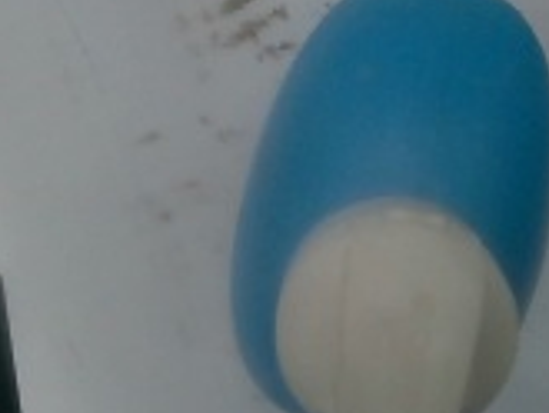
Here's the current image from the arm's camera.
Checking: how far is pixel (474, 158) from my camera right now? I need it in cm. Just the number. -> 10
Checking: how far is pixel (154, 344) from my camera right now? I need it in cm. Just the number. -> 31
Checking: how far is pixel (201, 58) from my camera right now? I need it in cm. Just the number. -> 28
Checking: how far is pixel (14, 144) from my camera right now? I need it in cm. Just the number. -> 29
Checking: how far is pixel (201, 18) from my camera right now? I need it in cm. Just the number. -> 27
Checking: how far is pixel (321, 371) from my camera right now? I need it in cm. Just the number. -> 9
